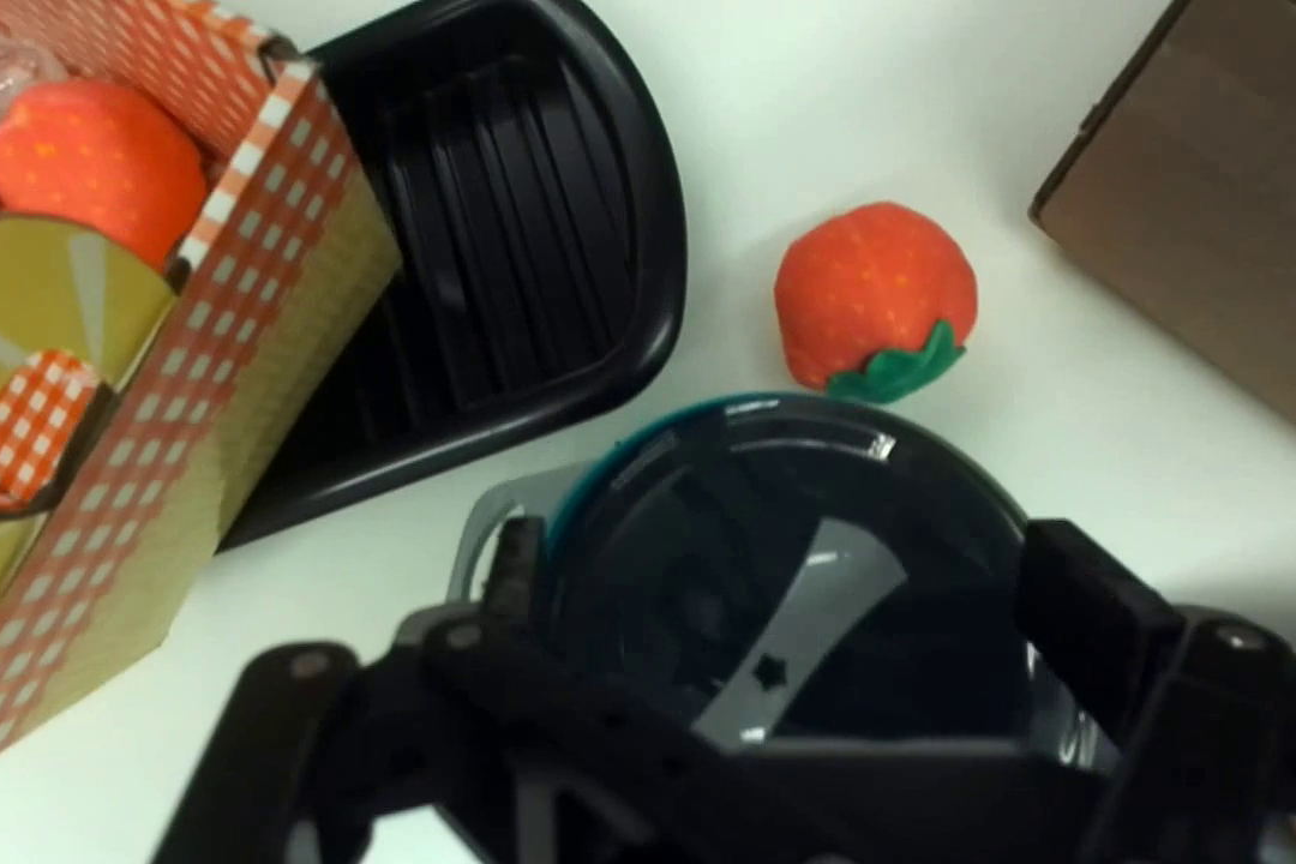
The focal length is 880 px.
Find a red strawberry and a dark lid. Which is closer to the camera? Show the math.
Red strawberry: pixel (875, 289), depth ≈ 23.0 cm
Dark lid: pixel (743, 545), depth ≈ 17.9 cm
Depths: 17.9 < 23.0
Closer: dark lid
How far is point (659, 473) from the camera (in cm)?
19.0
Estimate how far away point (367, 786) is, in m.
0.11
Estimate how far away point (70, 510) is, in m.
0.18
